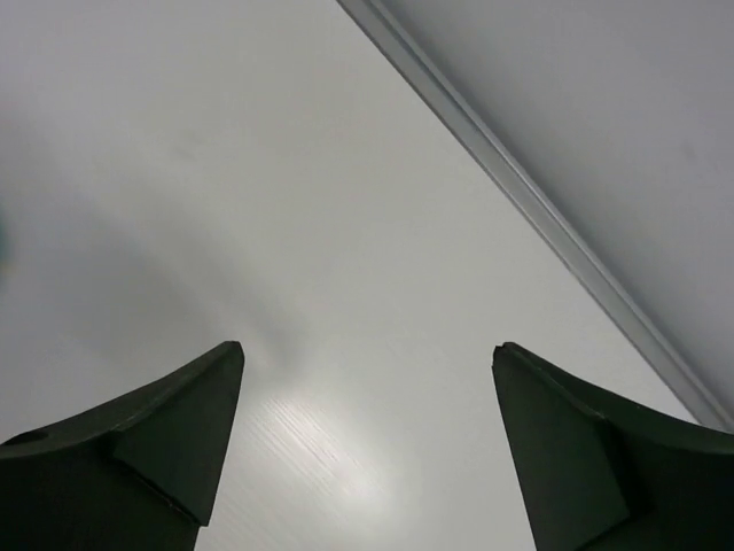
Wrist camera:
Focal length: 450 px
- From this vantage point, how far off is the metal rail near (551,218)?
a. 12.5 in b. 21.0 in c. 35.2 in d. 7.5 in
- b
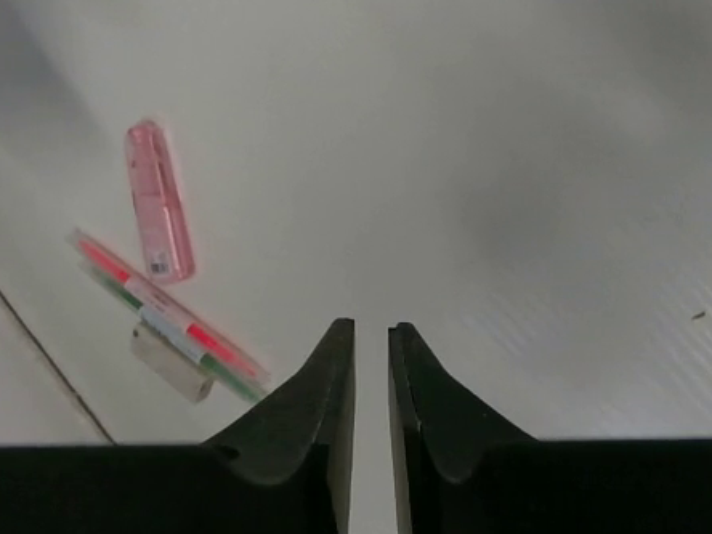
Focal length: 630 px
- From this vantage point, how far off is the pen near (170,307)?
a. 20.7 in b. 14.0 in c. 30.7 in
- b
